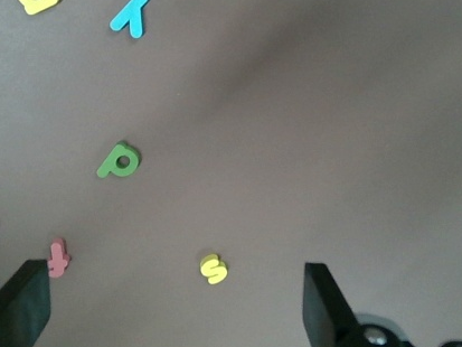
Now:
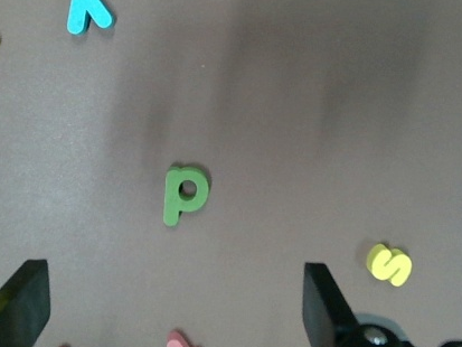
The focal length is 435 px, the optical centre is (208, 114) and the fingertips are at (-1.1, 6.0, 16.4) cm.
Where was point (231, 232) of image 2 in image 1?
[133, 200]
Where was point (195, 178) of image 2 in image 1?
[131, 157]
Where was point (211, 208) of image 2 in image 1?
[130, 180]
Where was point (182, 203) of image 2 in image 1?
[115, 168]
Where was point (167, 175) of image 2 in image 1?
[116, 146]
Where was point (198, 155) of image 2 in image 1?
[141, 143]
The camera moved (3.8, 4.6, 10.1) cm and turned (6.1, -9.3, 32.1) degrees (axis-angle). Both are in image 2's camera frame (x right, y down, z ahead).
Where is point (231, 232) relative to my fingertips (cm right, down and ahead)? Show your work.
In image 1: (133, 200)
Lens distortion: small
Without the rotation = (133, 200) rotated by (-6.1, 9.3, -32.1) degrees = (271, 255)
Shift in x = 271 - 231 = 40 px
Pixels from centre = 271 - 208 = 63 px
Depth = (focal length * move right - pixels from centre * move ahead) / shift = (435 * 3.8 - 63 * 10.1) / 40 = (1653 - 636.3) / 40 = 1016.7 / 40 = 25.4 cm
Right of the camera = (x - centre x) * depth / focal length = (231 - 208) * 25.4 / 435 = 1.3 cm
Down from the camera = (y - centre y) * depth / focal length = (232 - 114) * 25.4 / 435 = 6.9 cm
From the fingertips = (right, down, depth) - fingertips = (1.3, 6.9, 25.4) - (-1.1, 6.0, 16.4) = (2.4, 0.9, 9.0) cm
Between the fingers? no
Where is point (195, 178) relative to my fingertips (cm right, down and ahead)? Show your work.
In image 1: (131, 157)
Lens distortion: small
Without the rotation = (131, 157) rotated by (-6.1, 9.3, -32.1) degrees = (246, 217)
Shift in x = 246 - 195 = 51 px
Pixels from centre = 246 - 208 = 38 px
Depth = (focal length * move right - pixels from centre * move ahead) / shift = (435 * 3.8 - 38 * 10.1) / 51 = (1653 - 383.8) / 51 = 1269.2 / 51 = 24.9 cm
Right of the camera = (x - centre x) * depth / focal length = (195 - 208) * 24.9 / 435 = -0.7 cm
Down from the camera = (y - centre y) * depth / focal length = (178 - 114) * 24.9 / 435 = 3.7 cm
From the fingertips = (right, down, depth) - fingertips = (-0.7, 3.7, 24.9) - (-1.1, 6.0, 16.4) = (0.4, -2.3, 8.5) cm
Between the fingers? no
